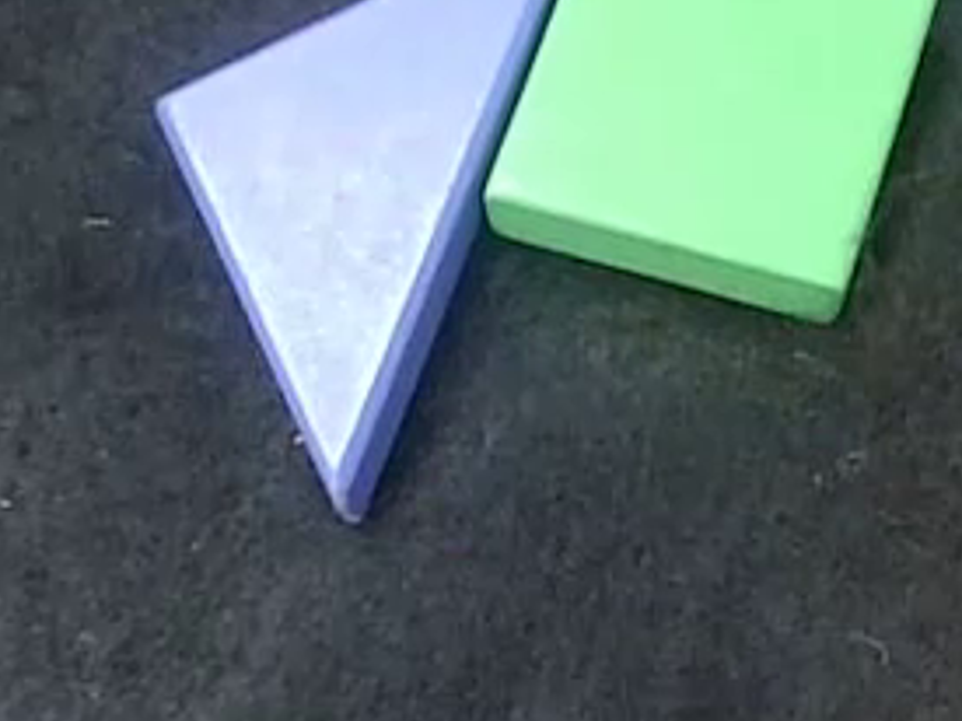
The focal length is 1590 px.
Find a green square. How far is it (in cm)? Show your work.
Pixel: (715, 99)
Edges: (531, 54), (892, 156)
Apparent size = √((892 − 531)² + (156 − 54)²) = 375 px
Physical size ≈ 3.7 cm
Distance = focal length × physical size ÷ apparent size = 1590 × 3.7 ÷ 375 = 15.7 cm
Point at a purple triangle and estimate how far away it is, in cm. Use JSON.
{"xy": [355, 190], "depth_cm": 16.1}
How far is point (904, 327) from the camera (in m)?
0.161
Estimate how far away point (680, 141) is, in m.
0.158
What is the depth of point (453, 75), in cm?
16.3
